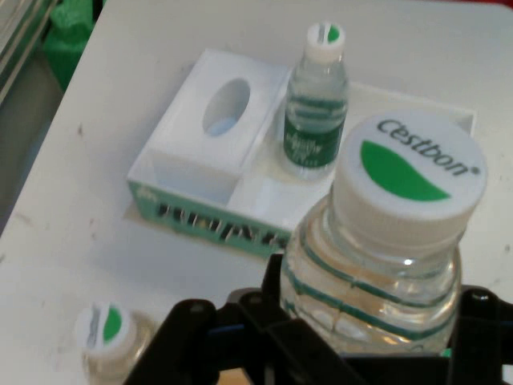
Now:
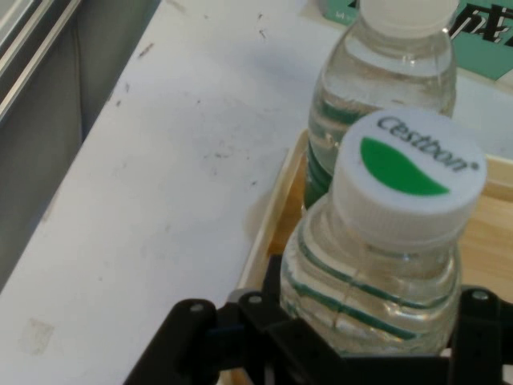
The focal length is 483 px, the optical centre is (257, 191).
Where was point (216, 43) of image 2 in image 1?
[53, 263]
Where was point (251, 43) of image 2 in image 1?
[82, 259]
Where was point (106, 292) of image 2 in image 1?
out of view
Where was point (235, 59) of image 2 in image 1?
[68, 276]
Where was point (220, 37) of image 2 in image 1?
[56, 257]
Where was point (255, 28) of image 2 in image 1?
[85, 245]
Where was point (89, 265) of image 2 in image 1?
out of view
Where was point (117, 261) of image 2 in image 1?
out of view
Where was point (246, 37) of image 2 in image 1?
[78, 254]
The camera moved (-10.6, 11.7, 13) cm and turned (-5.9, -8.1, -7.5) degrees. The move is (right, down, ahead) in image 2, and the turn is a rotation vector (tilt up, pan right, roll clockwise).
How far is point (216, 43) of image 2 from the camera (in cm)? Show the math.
Same point in image 1: (53, 263)
Lens distortion: small
Without the rotation = (53, 263) rotated by (5.9, 8.1, 7.5) degrees = (126, 189)
Shift in y = 189 - 43 = 146 px
Pixels from centre = 189 - 191 = -2 px
Depth = (focal length · move down - pixels from centre · move ahead) / shift = (483 · 11.7 - (-2) · 13) / 146 = (5651.1 - (-26)) / 146 = 5677.1 / 146 = 38.9 cm
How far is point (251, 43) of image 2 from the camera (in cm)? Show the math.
Same point in image 1: (82, 259)
Lens distortion: small
Without the rotation = (82, 259) rotated by (5.9, 8.1, 7.5) degrees = (153, 189)
Shift in y = 189 - 43 = 146 px
Pixels from centre = 189 - 191 = -2 px
Depth = (focal length · move down - pixels from centre · move ahead) / shift = (483 · 11.7 - (-2) · 13) / 146 = (5651.1 - (-26)) / 146 = 5677.1 / 146 = 38.9 cm
